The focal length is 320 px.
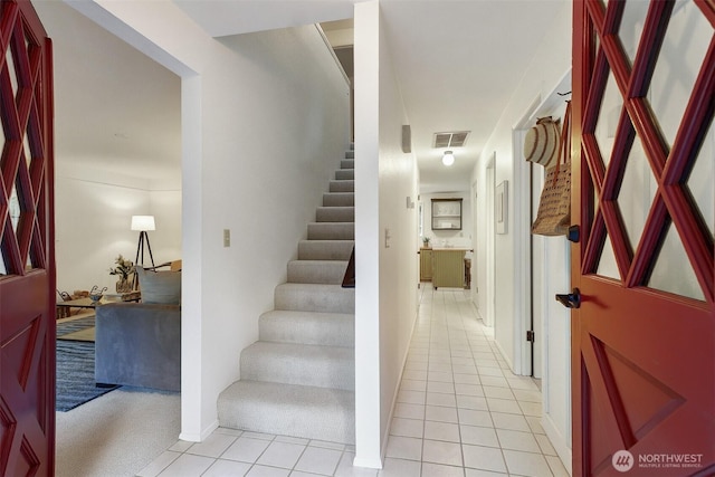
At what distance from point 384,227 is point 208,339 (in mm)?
1189

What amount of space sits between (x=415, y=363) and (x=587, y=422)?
6.62 ft

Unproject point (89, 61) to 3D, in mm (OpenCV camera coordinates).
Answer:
(-1969, -1299, 2377)

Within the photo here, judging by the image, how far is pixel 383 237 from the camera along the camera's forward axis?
1756mm

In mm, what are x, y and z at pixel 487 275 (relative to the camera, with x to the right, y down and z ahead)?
(1621, 459, 4023)

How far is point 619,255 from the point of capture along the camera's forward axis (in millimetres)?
833

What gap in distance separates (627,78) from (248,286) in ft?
7.10

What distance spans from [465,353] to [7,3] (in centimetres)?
354

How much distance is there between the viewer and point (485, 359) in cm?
303

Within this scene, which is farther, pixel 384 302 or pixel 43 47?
pixel 384 302

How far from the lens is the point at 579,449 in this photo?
1062 millimetres

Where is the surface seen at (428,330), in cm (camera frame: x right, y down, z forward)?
(89, 114, 404)

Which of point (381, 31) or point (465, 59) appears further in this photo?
point (465, 59)

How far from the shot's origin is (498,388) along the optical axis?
244cm

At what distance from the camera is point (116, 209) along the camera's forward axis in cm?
627

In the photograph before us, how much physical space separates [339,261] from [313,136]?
5.15 ft

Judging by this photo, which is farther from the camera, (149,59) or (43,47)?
(149,59)

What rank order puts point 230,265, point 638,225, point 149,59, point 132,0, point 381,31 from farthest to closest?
point 149,59 → point 230,265 → point 381,31 → point 132,0 → point 638,225

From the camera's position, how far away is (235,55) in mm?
2115

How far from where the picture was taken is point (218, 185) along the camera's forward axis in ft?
6.29

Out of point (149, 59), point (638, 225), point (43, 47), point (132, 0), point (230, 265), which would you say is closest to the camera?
point (638, 225)

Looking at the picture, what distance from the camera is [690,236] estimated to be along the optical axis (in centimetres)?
61

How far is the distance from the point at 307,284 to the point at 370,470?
1499 mm
